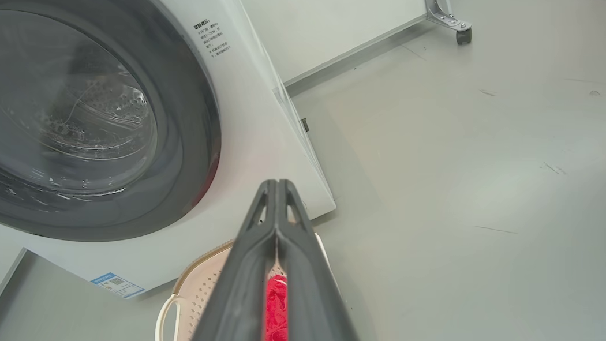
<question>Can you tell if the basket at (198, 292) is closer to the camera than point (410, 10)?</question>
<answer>yes</answer>
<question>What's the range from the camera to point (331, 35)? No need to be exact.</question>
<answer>99 cm</answer>
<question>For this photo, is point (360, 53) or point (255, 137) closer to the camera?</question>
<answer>point (255, 137)</answer>
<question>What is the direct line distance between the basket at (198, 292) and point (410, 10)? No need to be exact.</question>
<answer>105 cm</answer>
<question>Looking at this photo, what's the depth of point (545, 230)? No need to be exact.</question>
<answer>46 cm</answer>
